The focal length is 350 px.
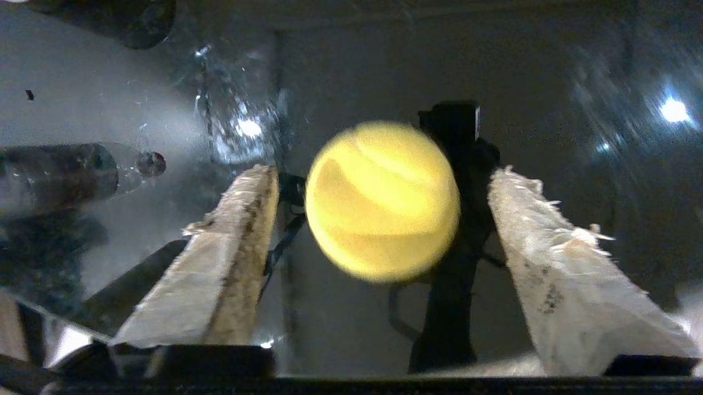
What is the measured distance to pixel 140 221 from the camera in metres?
0.244
